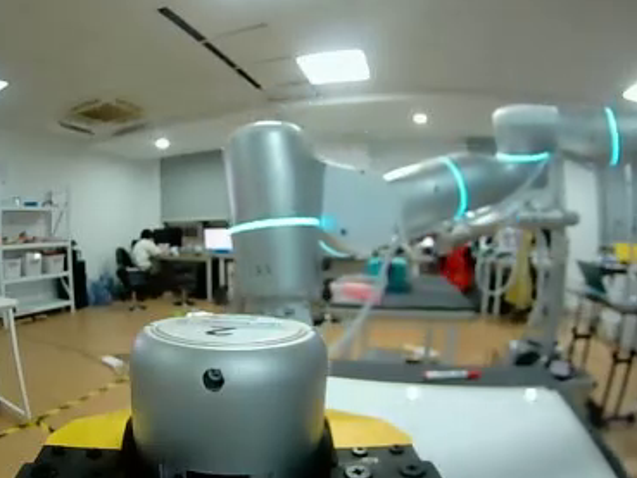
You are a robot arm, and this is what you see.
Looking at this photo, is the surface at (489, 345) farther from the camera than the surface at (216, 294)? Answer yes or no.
No

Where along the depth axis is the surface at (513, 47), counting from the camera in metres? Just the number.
2.55

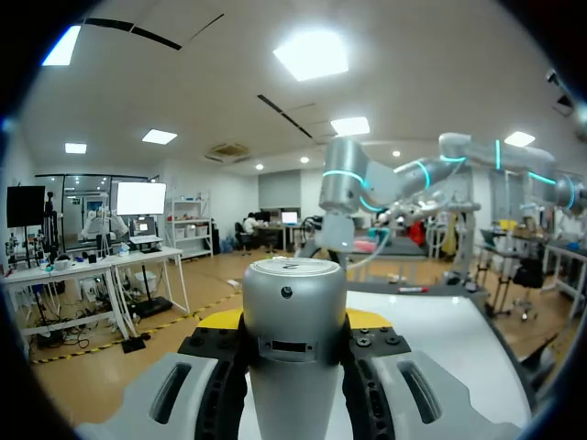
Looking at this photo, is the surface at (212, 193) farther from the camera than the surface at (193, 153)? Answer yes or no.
Yes

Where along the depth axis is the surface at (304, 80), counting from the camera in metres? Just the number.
1.79

